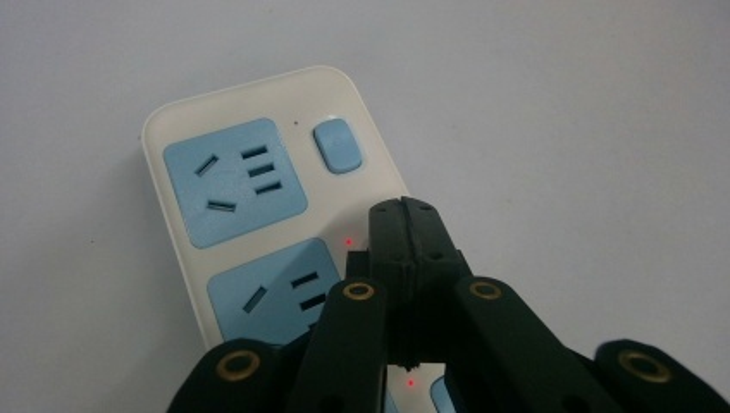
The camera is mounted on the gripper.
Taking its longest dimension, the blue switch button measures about 2 cm.
